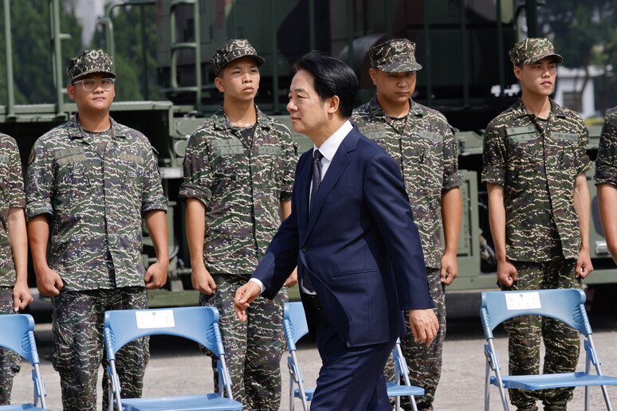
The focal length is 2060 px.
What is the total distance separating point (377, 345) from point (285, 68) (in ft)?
32.6

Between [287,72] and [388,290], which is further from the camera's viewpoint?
[287,72]

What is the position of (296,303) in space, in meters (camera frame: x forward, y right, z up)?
(9.80, -0.06, -0.47)

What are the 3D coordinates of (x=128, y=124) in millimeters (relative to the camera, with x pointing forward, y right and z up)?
(15730, -1376, 619)

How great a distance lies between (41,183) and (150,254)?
18.6 ft

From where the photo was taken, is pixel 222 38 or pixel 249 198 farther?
pixel 222 38

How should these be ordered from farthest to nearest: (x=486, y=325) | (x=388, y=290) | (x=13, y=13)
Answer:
1. (x=13, y=13)
2. (x=486, y=325)
3. (x=388, y=290)

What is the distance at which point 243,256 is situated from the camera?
33.6 ft

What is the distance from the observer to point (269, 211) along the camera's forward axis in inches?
411

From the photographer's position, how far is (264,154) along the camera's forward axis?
34.1ft

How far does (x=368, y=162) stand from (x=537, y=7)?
35.6 feet

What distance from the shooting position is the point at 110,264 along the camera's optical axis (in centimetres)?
991

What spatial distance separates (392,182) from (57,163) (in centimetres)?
294

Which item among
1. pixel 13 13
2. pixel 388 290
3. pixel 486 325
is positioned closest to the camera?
pixel 388 290

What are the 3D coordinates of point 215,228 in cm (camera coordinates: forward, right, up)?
(1035, -47, -11)

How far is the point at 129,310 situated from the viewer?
9.34 metres

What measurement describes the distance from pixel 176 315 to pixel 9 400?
40.0 inches

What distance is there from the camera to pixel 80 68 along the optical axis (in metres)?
10.0

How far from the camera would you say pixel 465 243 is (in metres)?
16.6

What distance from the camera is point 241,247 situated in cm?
1027

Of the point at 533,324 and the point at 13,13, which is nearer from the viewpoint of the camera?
the point at 533,324

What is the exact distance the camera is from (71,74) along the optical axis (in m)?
10.1

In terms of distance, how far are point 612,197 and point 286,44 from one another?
262 inches
